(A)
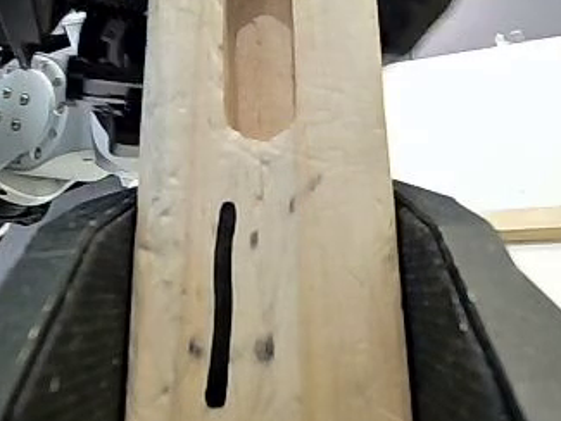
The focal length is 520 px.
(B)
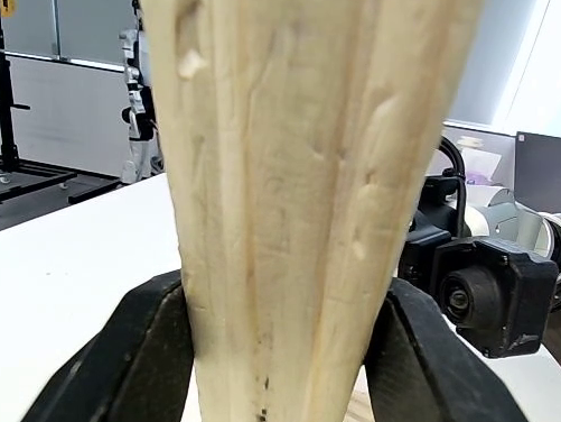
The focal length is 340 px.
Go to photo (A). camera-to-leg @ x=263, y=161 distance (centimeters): 8.0
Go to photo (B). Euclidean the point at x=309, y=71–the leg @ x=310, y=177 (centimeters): 1.5
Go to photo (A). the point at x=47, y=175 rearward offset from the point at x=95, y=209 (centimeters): 18.2
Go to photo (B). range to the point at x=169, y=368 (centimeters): 6.6
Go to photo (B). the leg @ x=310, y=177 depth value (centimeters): 5.5
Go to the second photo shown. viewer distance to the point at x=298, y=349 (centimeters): 6.9
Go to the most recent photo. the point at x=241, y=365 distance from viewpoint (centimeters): 7.4
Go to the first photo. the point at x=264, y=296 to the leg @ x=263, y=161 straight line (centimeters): 2.0
